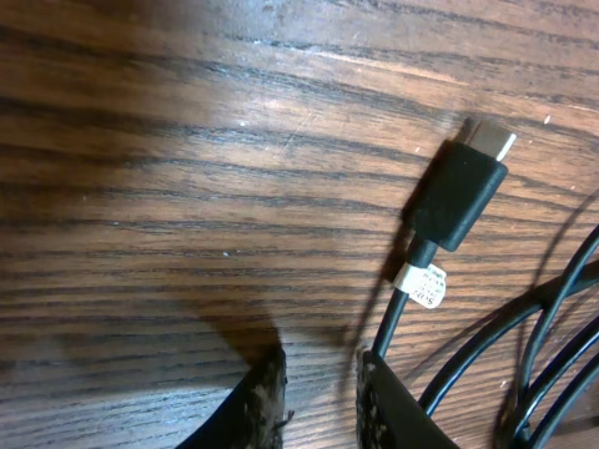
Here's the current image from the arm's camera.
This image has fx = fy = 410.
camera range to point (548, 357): 144 mm
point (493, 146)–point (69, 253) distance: 85 mm
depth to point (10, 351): 73 mm
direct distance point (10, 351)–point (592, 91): 136 mm
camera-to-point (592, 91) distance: 95 mm
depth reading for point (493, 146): 86 mm
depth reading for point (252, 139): 72 mm
